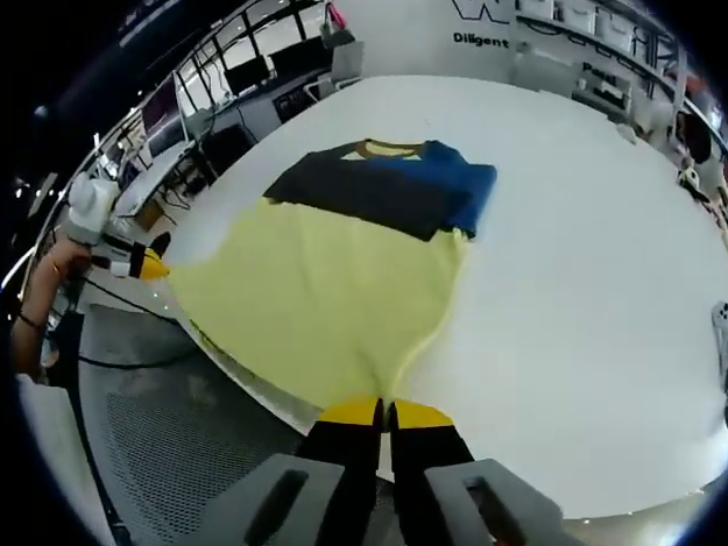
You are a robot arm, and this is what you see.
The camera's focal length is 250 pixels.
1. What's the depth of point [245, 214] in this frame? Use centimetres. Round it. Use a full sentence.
In camera coordinates, point [245, 214] has a depth of 39 cm.
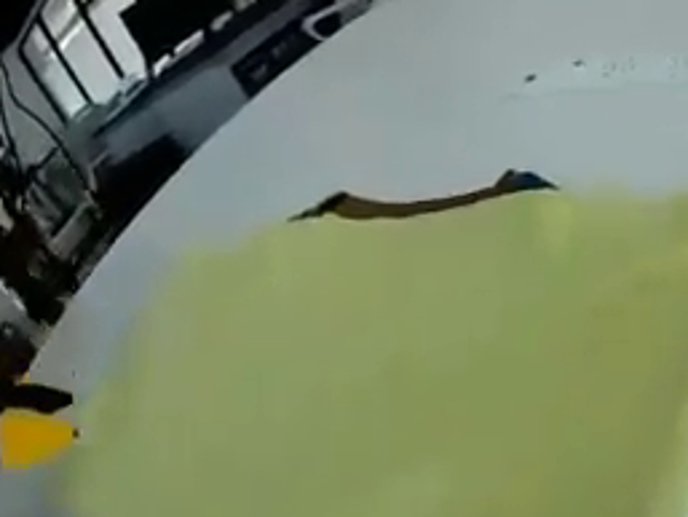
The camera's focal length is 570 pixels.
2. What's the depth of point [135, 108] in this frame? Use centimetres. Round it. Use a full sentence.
In camera coordinates, point [135, 108] has a depth of 242 cm.
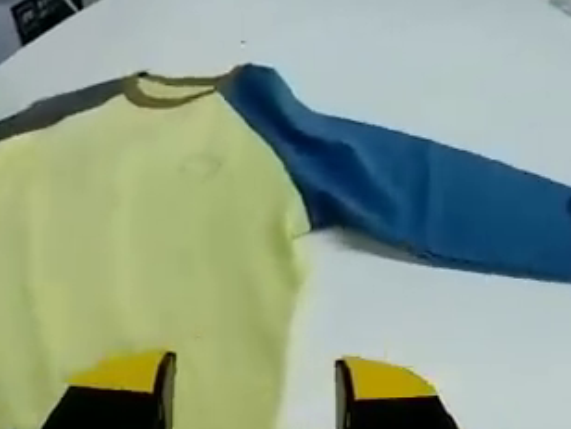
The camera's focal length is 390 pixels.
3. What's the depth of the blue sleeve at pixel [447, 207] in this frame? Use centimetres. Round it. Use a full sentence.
In camera coordinates, the blue sleeve at pixel [447, 207] has a depth of 26 cm.
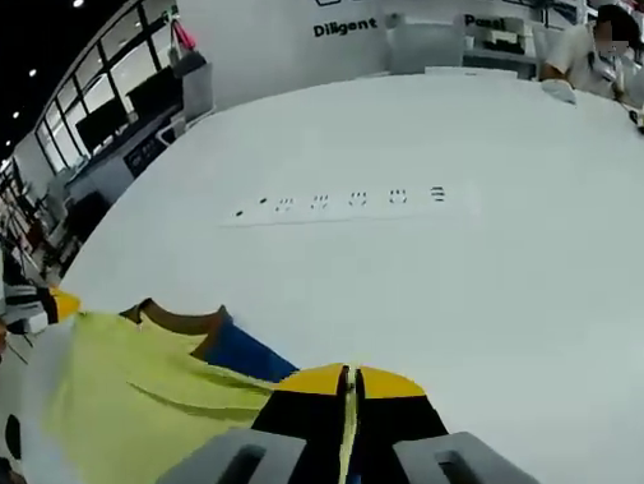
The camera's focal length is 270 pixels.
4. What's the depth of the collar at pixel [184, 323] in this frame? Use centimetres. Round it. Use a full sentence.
In camera coordinates, the collar at pixel [184, 323] has a depth of 21 cm.
